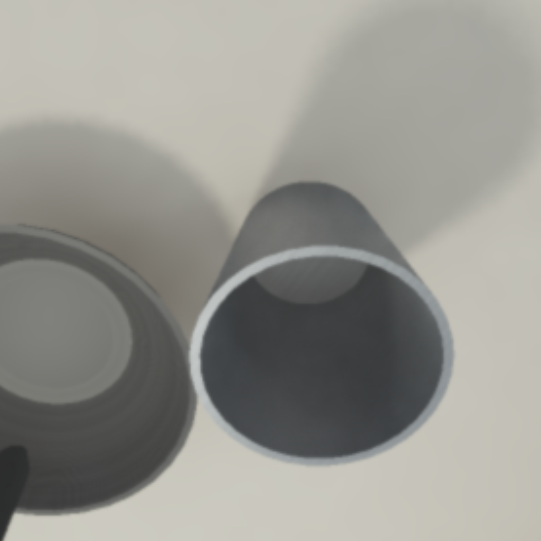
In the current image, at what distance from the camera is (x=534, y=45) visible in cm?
25.7

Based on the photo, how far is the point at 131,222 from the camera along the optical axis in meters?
0.289

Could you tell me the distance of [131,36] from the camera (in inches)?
10.02

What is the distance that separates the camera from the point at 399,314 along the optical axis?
0.847 ft

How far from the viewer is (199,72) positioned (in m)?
0.261

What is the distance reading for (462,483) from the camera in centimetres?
35.1

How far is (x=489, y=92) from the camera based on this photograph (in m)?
0.265

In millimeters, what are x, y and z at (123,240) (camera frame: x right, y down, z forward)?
(-59, -12, 292)

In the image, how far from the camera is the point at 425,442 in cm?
34.0

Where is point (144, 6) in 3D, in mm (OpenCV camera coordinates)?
(-44, -92, 250)
